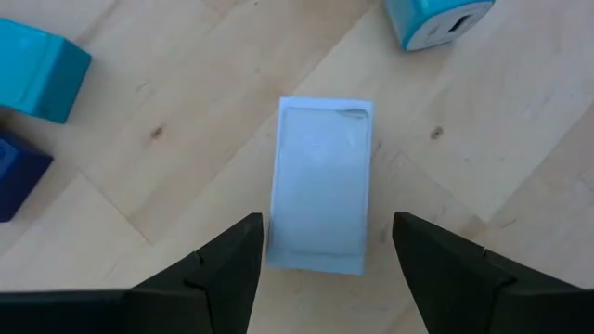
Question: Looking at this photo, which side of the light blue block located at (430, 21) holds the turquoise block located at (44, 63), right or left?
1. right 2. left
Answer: 2

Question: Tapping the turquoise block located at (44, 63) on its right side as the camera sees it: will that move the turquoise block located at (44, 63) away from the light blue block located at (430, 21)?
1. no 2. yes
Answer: 2

